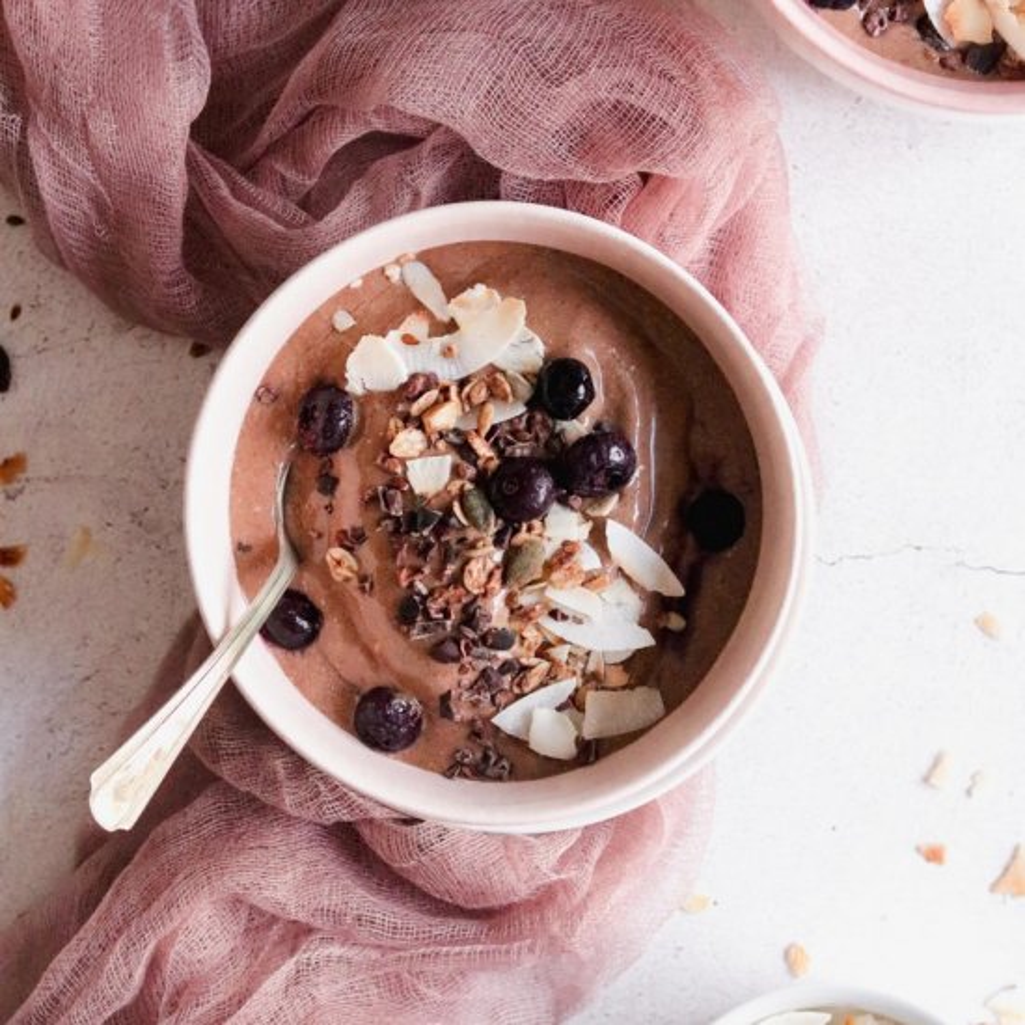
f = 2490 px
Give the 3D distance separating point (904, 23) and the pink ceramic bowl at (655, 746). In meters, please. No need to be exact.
about 0.19 m
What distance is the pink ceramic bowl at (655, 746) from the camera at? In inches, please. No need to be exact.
about 21 in
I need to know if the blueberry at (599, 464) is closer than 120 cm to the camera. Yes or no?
yes
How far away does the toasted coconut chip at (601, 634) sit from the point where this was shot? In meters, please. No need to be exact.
about 0.53 m
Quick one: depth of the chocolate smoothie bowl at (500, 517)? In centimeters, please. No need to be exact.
about 53 cm
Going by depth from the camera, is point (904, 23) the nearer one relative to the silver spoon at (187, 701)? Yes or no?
no
